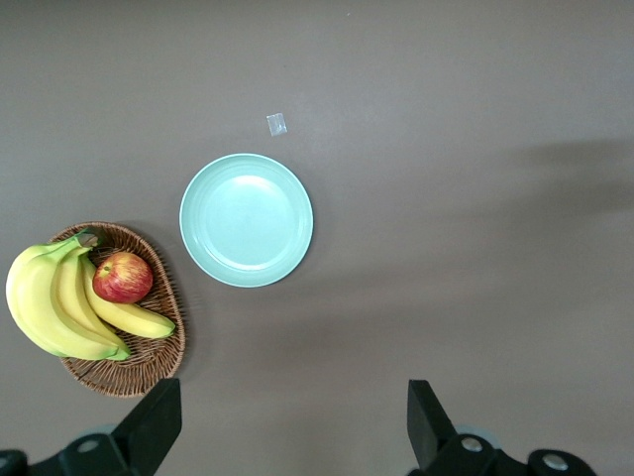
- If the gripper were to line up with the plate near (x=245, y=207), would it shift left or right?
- Left.
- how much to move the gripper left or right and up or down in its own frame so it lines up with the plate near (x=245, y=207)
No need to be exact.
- 10 centimeters left, 8 centimeters up.
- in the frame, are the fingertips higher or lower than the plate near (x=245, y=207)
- Lower.
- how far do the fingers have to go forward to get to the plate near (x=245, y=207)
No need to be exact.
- Approx. 43 centimeters.
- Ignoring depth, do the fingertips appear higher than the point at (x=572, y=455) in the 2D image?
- Yes.
